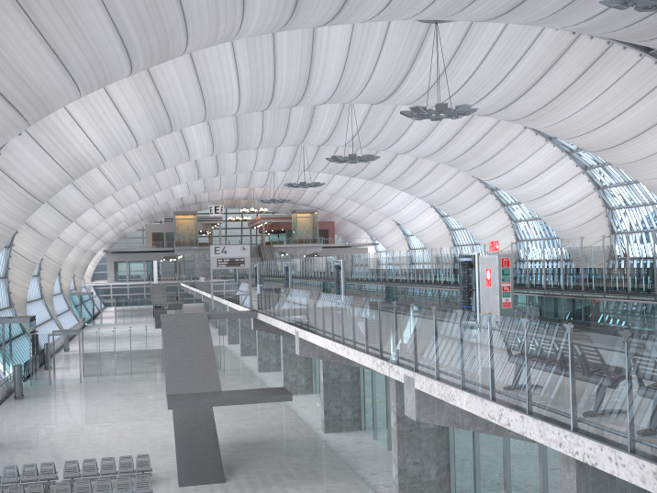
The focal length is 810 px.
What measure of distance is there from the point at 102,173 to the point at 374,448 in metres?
38.3

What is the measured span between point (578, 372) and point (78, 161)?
40550 millimetres

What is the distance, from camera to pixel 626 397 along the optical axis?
697 centimetres

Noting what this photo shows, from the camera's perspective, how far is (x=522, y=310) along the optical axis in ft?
63.6

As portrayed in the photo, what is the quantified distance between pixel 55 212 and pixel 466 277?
48.0 metres

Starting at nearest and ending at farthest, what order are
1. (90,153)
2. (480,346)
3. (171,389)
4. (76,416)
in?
(480,346), (171,389), (76,416), (90,153)

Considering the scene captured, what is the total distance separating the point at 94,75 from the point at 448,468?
1752 cm

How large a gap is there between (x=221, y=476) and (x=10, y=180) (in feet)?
77.4

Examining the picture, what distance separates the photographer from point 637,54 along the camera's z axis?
4570 centimetres

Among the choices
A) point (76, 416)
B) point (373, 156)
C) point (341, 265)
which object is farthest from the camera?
point (373, 156)

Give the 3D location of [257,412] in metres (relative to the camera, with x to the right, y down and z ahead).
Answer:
(-3.26, 7.62, 37.28)

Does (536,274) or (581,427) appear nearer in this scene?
(581,427)

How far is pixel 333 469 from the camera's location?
26421 mm

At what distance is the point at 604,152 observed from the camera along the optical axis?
180 ft

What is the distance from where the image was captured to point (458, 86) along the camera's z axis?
1920 inches

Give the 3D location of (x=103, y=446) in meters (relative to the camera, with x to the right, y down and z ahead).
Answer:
(-8.60, 7.65, 31.16)

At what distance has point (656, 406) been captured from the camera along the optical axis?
6.55 metres

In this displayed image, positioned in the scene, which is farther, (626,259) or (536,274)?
(536,274)

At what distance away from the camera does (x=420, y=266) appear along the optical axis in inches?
1230

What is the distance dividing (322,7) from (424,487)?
17549 mm

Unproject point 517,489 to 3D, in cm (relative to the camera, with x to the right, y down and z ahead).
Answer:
(447, 576, 1906)

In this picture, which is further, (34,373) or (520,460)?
(34,373)

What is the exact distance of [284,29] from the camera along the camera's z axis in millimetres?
32952
